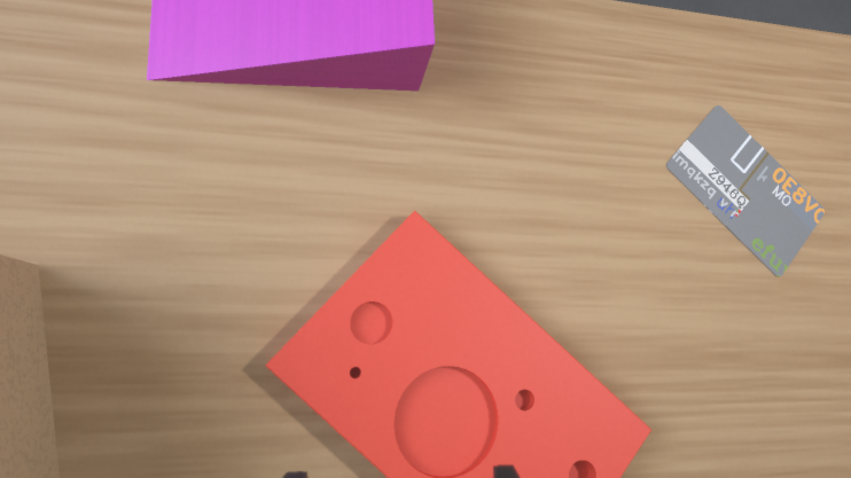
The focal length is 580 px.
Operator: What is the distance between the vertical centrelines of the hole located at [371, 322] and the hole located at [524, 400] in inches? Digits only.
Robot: 3
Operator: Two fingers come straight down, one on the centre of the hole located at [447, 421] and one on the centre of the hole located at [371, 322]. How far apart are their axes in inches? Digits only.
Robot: 2
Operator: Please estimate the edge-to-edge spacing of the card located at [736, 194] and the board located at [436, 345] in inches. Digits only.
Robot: 4
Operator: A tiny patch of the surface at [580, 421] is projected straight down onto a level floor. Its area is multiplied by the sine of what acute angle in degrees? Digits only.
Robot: 90
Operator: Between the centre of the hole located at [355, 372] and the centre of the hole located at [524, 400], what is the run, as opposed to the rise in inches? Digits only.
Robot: 3
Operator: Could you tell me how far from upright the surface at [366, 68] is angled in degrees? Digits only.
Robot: 0
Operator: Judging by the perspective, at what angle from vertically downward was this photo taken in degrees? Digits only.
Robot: 13
